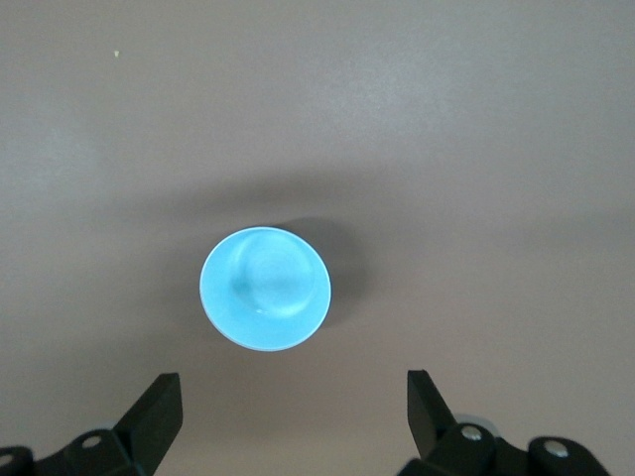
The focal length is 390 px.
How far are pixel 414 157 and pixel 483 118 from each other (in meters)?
0.07

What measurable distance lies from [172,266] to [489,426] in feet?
1.30

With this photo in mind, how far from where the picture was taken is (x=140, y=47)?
0.35 meters

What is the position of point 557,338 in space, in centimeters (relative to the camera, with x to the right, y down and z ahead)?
(25.1, 10.5, 40.3)

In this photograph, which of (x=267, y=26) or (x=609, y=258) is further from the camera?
(x=609, y=258)

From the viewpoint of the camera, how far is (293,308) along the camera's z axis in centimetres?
40.1

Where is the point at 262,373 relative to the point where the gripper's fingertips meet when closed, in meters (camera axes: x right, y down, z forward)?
(-0.053, 0.090, 0.264)

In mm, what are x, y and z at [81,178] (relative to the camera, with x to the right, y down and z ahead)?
(-238, -62, 380)

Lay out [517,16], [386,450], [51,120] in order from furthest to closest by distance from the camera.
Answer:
[386,450] → [51,120] → [517,16]

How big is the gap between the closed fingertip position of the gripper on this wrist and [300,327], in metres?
0.22

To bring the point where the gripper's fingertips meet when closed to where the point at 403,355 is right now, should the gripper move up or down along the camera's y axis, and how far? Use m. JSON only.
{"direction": "down", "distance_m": 0.066}

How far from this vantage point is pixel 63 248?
39.9 centimetres

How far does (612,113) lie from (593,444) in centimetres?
36.3

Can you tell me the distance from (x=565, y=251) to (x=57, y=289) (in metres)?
0.53

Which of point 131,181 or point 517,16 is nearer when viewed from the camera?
point 517,16

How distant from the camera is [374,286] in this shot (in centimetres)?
39.7

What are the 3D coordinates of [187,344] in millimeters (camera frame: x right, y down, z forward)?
(-146, 116, 421)

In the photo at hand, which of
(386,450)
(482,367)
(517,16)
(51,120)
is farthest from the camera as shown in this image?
(386,450)

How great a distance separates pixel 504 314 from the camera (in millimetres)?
399

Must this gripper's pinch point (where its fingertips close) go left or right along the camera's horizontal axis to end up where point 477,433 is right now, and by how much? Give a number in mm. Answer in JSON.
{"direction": "right", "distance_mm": 53}

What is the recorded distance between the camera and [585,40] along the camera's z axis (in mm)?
333

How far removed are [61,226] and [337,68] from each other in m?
0.32

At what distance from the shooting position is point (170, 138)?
1.205 ft

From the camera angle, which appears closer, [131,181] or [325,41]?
[325,41]

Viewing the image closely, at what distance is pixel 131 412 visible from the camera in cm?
11.9

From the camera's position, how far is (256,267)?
396mm

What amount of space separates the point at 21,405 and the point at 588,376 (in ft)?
2.12
